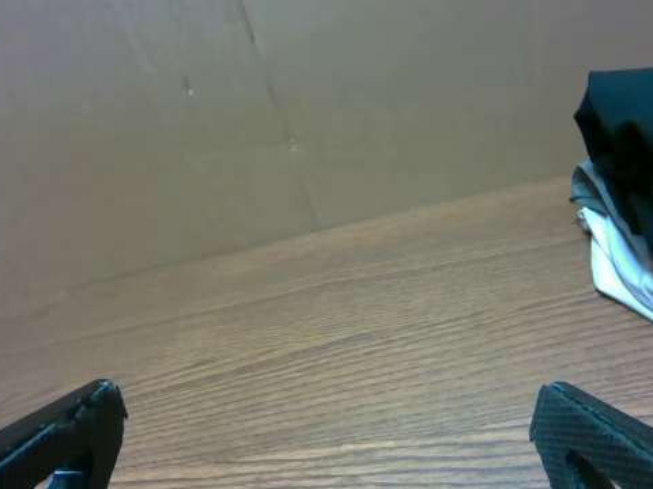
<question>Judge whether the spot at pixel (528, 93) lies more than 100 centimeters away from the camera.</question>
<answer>no</answer>
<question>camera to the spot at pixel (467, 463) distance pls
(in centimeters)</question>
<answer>26.9 centimeters</answer>
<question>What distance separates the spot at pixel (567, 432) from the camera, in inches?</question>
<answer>3.3 inches</answer>
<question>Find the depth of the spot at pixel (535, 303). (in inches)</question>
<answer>14.9 inches</answer>
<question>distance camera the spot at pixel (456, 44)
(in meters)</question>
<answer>0.516 meters</answer>
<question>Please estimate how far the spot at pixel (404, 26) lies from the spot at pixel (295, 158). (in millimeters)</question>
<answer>210 millimeters</answer>
